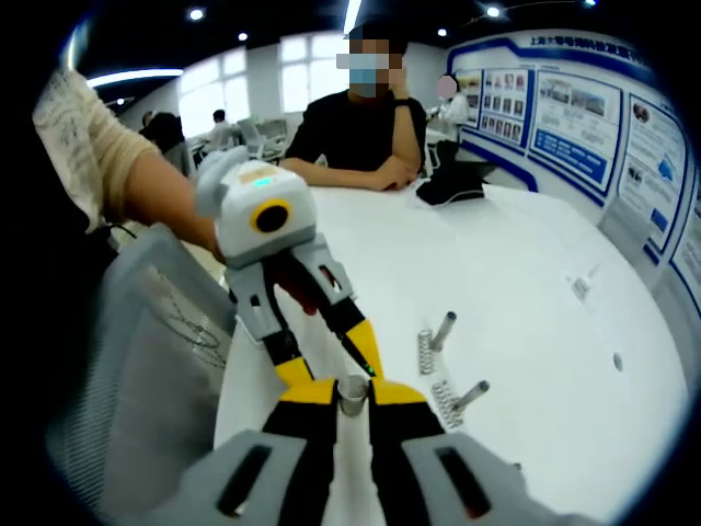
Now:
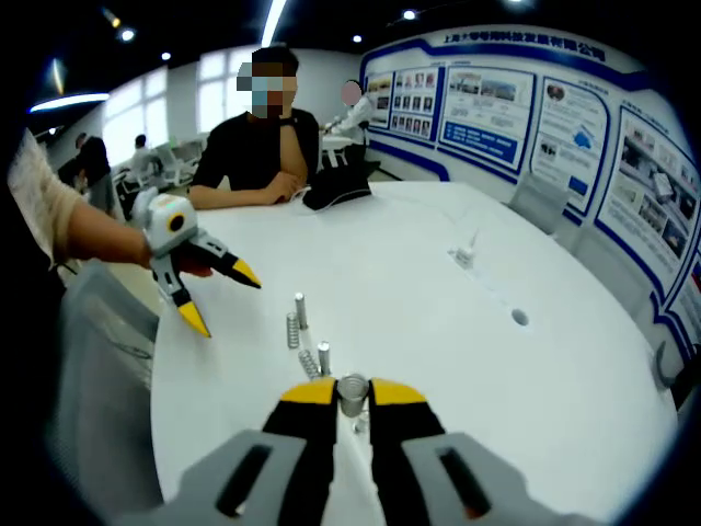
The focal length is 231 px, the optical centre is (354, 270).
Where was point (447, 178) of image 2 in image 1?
[536, 189]
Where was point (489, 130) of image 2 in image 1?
[579, 144]
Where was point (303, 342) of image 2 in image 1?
[439, 368]
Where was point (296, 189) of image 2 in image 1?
[408, 177]
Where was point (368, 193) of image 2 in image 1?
[482, 195]
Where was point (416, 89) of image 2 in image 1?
[506, 90]
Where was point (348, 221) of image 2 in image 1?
[469, 224]
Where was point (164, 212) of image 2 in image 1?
moved
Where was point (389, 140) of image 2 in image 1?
[478, 141]
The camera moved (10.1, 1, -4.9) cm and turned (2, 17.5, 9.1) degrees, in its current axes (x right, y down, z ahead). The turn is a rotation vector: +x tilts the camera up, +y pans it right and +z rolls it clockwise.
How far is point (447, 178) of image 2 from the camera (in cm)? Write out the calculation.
In image 1: (536, 189)
Lens distortion: too large to triangulate
Estimated depth ≈ 247.1 cm
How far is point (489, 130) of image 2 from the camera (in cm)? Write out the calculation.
In image 1: (579, 144)
Lens distortion: too large to triangulate
Estimated depth ≈ 168.5 cm
